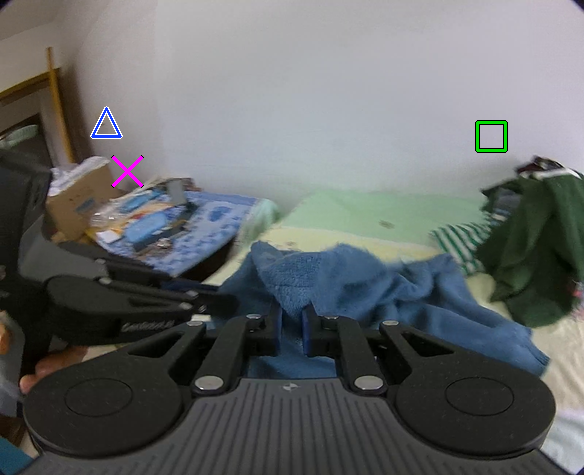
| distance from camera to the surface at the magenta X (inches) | 56.4 |
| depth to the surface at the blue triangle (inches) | 51.0 |
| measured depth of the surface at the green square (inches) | 18.5 |
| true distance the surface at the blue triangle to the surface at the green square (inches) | 73.8 |
